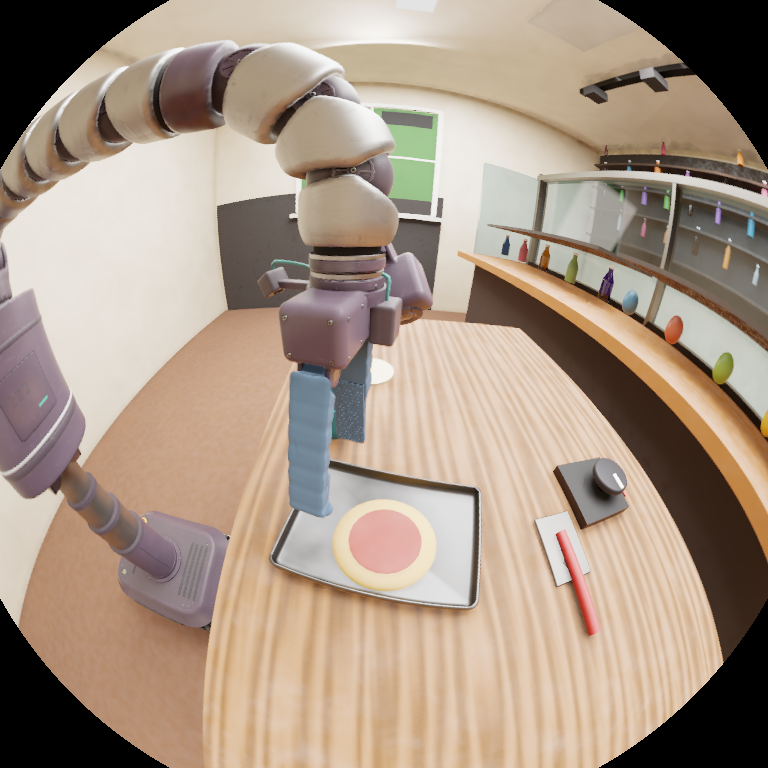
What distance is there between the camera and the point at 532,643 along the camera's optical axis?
0.15m

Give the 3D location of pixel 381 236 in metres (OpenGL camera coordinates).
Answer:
(-0.002, 0.105, -0.169)

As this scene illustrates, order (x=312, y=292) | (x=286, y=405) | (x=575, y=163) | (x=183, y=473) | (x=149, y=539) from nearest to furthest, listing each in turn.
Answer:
(x=312, y=292) → (x=286, y=405) → (x=149, y=539) → (x=183, y=473) → (x=575, y=163)

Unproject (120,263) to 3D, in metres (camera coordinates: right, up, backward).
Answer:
(-2.084, 0.953, -1.187)

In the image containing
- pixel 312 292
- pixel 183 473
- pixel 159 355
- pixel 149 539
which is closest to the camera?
pixel 312 292

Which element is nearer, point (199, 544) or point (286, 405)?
point (286, 405)

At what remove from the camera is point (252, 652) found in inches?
5.37

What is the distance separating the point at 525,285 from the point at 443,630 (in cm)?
142.7

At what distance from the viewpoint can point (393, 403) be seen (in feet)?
1.54

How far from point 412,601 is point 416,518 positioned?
0.10m

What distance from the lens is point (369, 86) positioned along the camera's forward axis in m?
1.63

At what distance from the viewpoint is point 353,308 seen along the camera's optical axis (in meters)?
0.17

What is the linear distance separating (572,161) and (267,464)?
14.795 feet

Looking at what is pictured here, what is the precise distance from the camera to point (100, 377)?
115.0 centimetres

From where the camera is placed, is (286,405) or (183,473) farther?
(183,473)

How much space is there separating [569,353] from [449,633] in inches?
50.39

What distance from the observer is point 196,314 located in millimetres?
2475

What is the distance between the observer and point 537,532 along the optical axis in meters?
0.26

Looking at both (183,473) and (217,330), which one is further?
(217,330)

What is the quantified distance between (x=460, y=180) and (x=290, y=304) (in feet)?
11.06

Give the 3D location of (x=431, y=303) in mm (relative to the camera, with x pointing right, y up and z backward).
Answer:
(50, 85, -268)

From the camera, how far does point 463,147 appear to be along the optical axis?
212.7 cm

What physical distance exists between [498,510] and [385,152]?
15.50 inches
